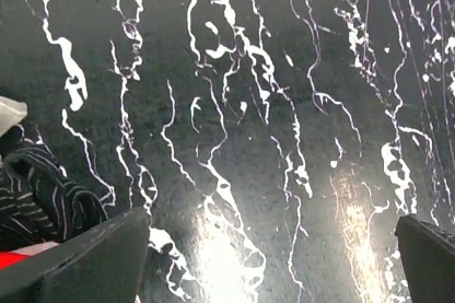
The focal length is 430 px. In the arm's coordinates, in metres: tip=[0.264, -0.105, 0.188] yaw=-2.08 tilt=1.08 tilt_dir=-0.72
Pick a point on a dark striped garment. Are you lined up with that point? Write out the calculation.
Dark striped garment: pixel (18, 205)
Spot straight below the gripper: (189, 229)
Error right in the picture: about -0.098 m
Error up in the picture: about 0.009 m
Picture right, in the arm's axes = (cos(yaw), sin(yaw)) = (cos(-2.08), sin(-2.08)) = (-0.487, -0.873)
Picture up, in the arm's axes = (-sin(yaw), cos(yaw)) = (0.873, -0.487)
Move = error right * picture right + error up * picture up = -0.098 * (-0.487, -0.873) + 0.009 * (0.873, -0.487) = (0.056, 0.081) m
Goal = tip + move = (0.264, -0.105) + (0.056, 0.081) = (0.320, -0.024) m
Distance to move = sqrt(0.056^2 + 0.081^2) = 0.098 m
Lined up (within 0.02 m)? 0.098 >= 0.02, so no
